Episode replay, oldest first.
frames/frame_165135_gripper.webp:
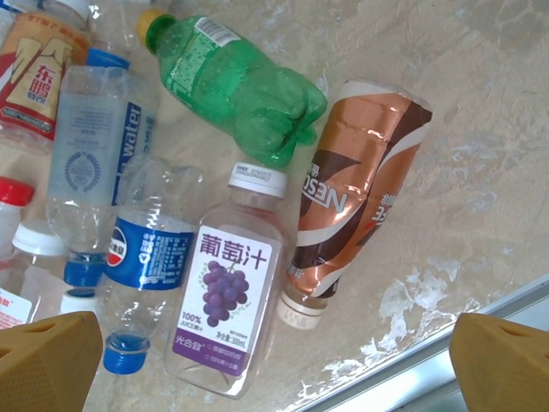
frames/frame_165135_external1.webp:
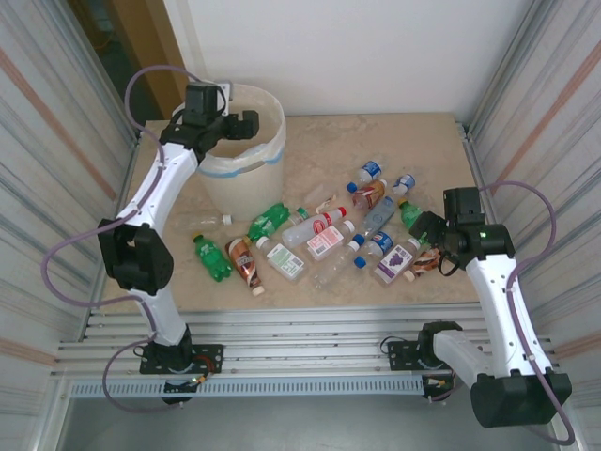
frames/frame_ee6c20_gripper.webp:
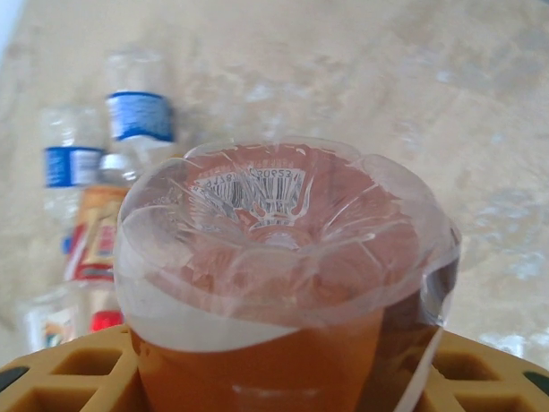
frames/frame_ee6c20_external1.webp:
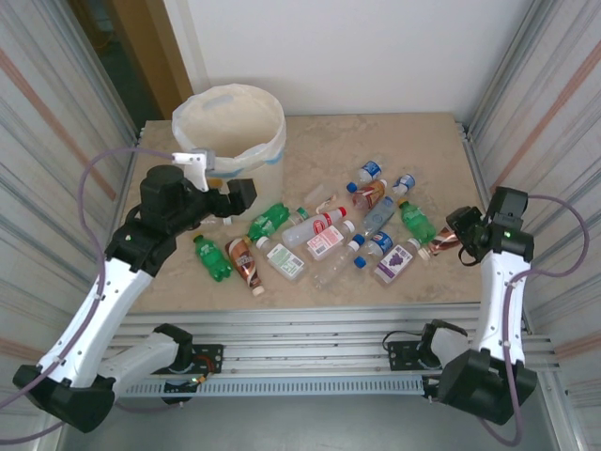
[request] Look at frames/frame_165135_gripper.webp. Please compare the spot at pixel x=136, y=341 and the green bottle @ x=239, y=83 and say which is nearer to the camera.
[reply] The green bottle @ x=239, y=83.
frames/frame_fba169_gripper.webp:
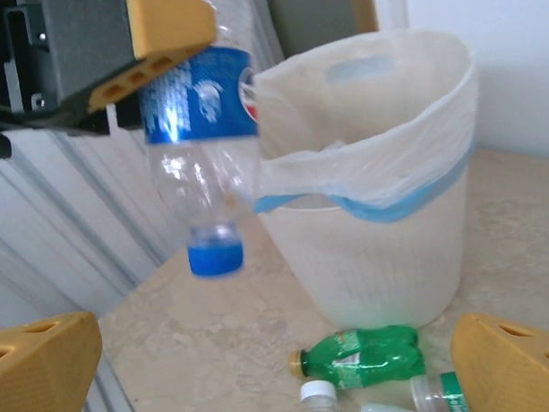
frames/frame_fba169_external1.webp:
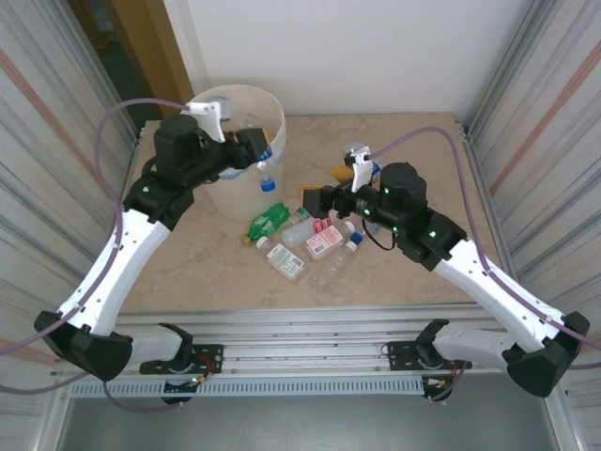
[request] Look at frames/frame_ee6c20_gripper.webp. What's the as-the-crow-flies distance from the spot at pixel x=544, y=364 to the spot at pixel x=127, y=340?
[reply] About 248 millimeters.
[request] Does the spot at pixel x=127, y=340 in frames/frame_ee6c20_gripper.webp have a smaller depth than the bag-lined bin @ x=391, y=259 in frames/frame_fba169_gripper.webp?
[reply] Yes.
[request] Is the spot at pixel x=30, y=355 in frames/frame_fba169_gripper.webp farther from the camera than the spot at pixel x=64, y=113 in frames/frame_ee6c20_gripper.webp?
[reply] No.
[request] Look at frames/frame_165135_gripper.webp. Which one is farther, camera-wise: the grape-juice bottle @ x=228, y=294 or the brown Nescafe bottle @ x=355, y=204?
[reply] The grape-juice bottle.
